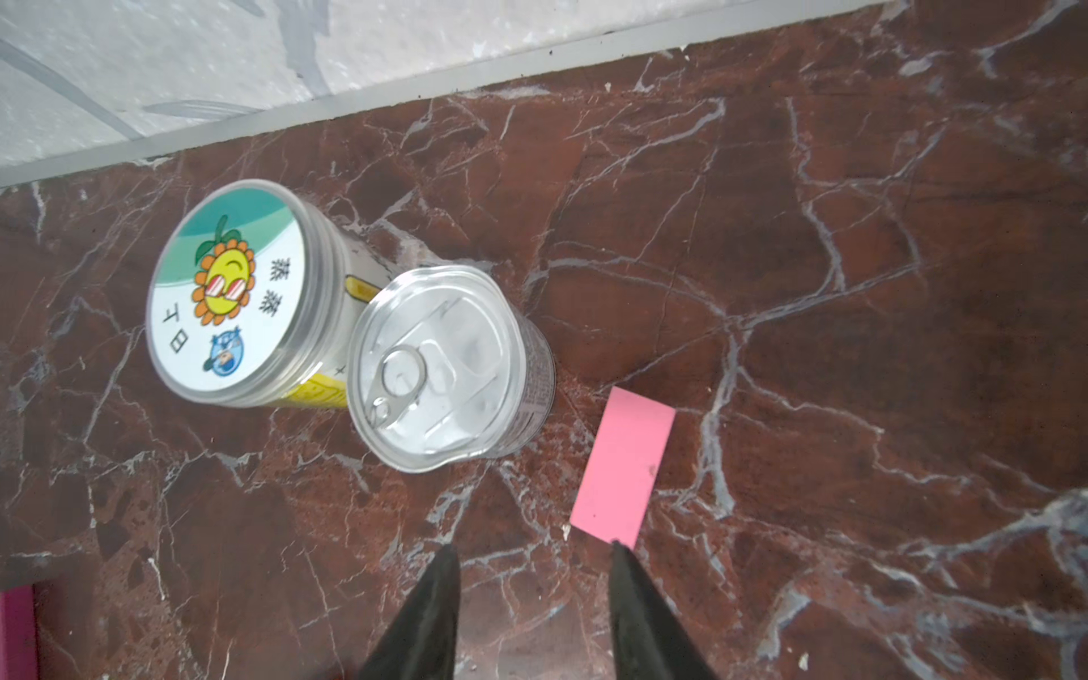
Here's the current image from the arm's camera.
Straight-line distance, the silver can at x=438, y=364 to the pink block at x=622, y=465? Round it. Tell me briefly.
About 9 cm.
